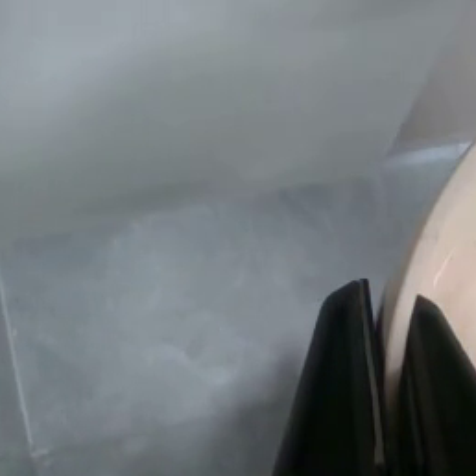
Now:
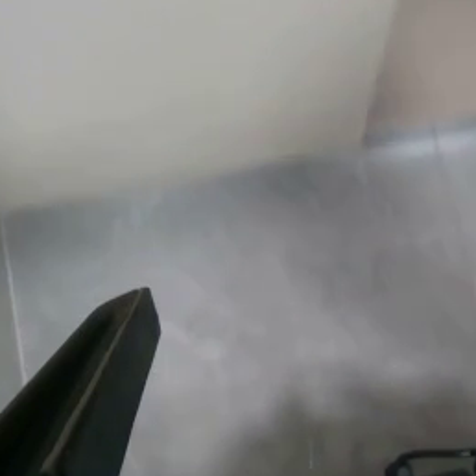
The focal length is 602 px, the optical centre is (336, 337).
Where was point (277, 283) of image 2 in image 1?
[289, 307]
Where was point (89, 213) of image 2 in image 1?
[85, 232]
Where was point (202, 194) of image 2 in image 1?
[206, 211]
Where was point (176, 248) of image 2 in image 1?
[180, 270]
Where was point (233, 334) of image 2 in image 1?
[243, 363]
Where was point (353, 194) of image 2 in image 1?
[369, 209]
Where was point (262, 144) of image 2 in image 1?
[276, 175]
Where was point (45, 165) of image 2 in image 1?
[37, 207]
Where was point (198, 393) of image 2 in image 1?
[207, 425]
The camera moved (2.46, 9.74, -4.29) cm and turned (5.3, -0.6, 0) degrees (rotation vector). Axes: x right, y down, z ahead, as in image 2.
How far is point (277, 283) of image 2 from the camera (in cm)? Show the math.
In image 1: (289, 307)
Lens distortion: small
Corrected for the turn = (289, 307) rotated by (-5.3, 0.6, 0) degrees = (295, 363)
Disparity in y = 363 - 283 = 80 px
Pixels from centre = 363 - 337 = 26 px
Depth = (focal length * move down - pixels from centre * move ahead) / disparity = (602 * 9.74 - 26 * (-4.29)) / 80 = (5863.48 - (-111.54)) / 80 = 5975.02 / 80 = 74.7 cm
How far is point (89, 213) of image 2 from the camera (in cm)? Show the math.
In image 1: (85, 232)
Lens distortion: small
Corrected for the turn = (85, 232) rotated by (-5.3, 0.6, 0) degrees = (95, 289)
Disparity in y = 289 - 213 = 76 px
Pixels from centre = 289 - 337 = -48 px
Depth = (focal length * move down - pixels from centre * move ahead) / disparity = (602 * 9.74 - (-48) * (-4.29)) / 76 = (5863.48 - 205.92) / 76 = 5657.56 / 76 = 74.4 cm
